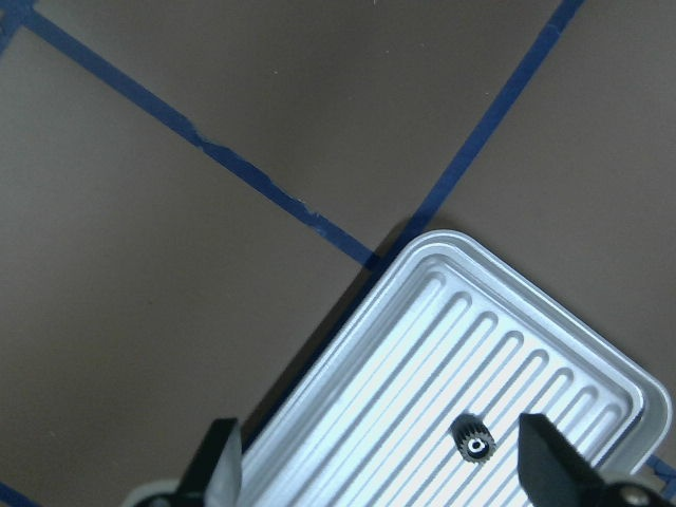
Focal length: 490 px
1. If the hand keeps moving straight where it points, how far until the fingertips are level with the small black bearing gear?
about 5.2 in
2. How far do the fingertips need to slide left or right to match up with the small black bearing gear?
2.8 in right
